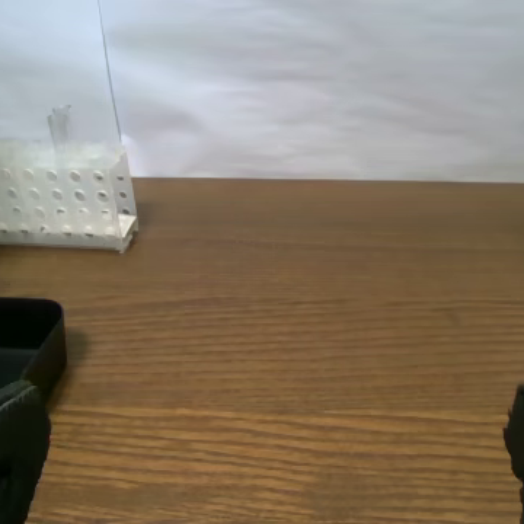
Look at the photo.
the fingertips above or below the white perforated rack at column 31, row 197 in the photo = below
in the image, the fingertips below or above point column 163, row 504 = above
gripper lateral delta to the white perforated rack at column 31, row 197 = 25.3 centimeters left
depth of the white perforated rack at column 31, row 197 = 44.4 centimeters
